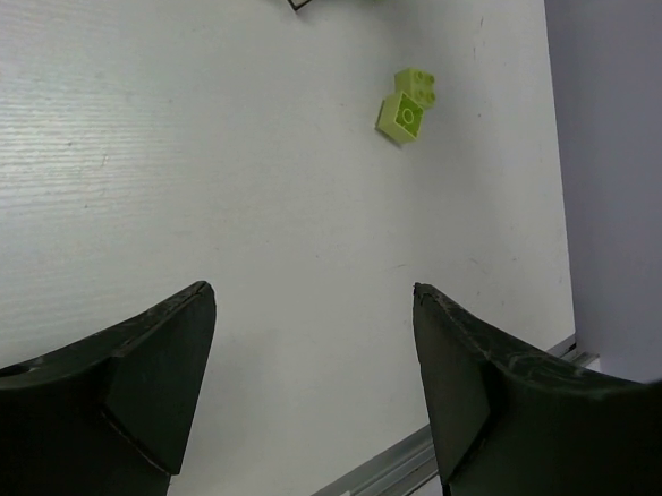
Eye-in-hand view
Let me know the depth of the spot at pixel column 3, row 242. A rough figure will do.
22cm
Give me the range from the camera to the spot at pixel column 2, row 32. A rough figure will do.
22cm
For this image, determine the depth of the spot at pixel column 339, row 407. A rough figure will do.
36cm
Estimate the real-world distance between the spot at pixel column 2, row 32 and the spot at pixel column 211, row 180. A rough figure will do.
13cm
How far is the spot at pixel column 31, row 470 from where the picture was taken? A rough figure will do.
6cm
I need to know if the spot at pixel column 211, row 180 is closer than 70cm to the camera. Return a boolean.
true
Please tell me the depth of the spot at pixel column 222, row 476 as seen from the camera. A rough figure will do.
29cm
